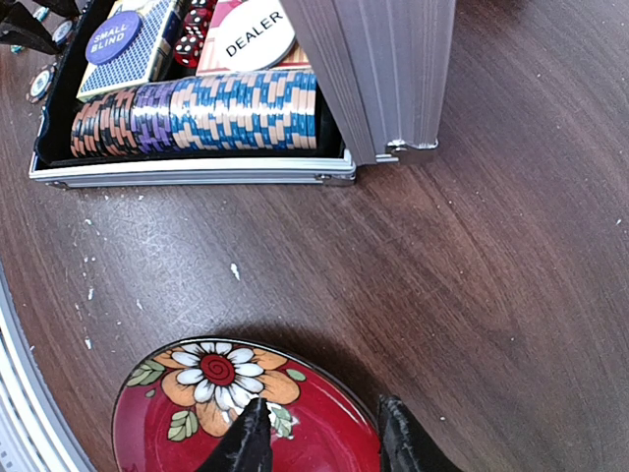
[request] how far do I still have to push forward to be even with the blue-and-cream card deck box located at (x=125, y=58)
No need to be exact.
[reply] 5 in.
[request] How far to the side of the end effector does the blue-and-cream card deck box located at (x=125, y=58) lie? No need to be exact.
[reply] Left 5 in.
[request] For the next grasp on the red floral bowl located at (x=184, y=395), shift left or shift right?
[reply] Left.
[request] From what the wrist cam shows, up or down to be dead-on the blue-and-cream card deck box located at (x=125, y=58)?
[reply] Up.
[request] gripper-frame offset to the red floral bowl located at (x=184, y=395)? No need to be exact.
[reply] Left 3 in, down 2 in, forward 2 in.
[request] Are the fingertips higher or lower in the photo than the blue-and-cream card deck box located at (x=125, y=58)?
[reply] Lower.
